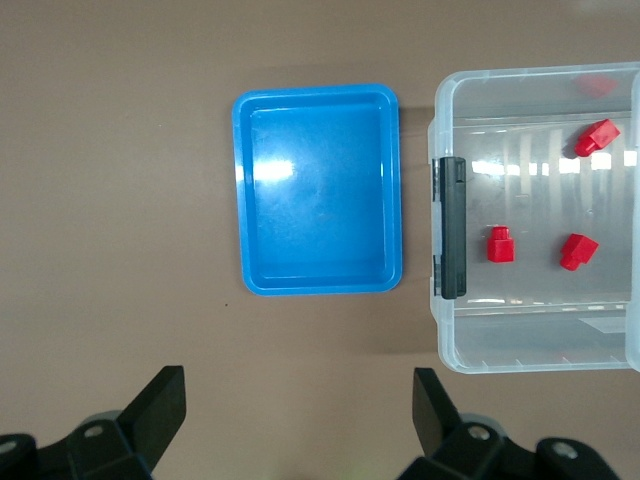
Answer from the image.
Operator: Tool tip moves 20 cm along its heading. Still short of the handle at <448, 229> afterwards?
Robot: Yes
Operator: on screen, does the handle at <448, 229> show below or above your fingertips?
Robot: Above
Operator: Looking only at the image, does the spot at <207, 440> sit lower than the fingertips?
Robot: Yes
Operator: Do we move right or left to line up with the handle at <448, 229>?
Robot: right
